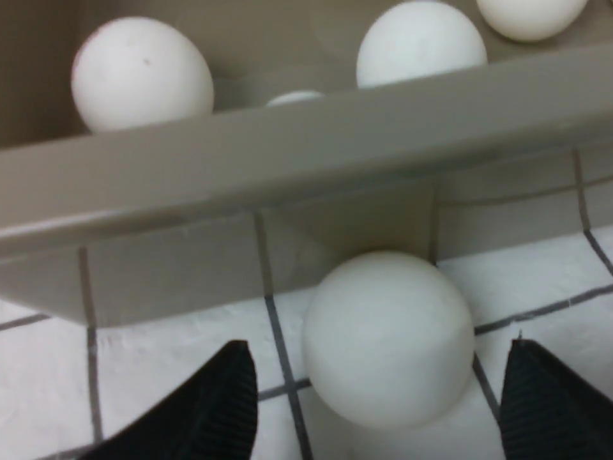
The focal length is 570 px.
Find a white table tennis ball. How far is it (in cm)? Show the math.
Position in the image: (388, 337)
Endpoints: (388, 252), (388, 429)
Size in pixels = 429 - 252 = 177 px
Actual size: about 4.1 cm
Distance from the camera = focal length * actual size / size in pixels = 570 * 4.1 / 177 = 13.2 cm
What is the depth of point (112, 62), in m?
0.16
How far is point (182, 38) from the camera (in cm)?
17.6
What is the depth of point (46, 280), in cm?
11.4
